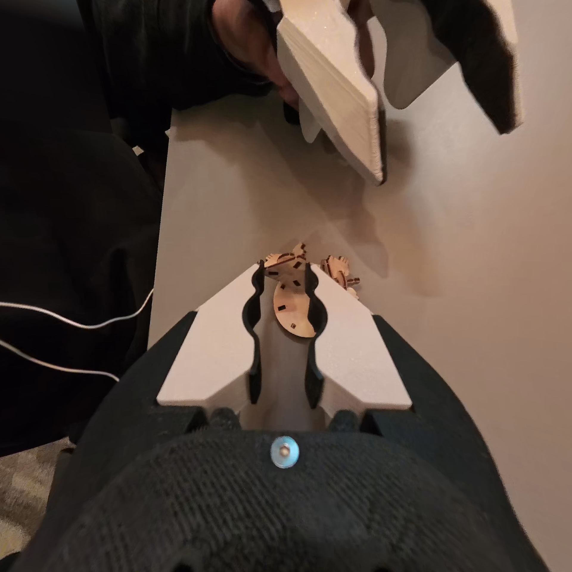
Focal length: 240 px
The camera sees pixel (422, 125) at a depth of 0.17 m.
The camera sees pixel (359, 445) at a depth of 0.05 m.
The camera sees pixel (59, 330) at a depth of 0.19 m.
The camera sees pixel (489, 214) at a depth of 0.14 m.
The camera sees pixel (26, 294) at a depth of 0.18 m.
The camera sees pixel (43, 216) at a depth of 0.20 m.
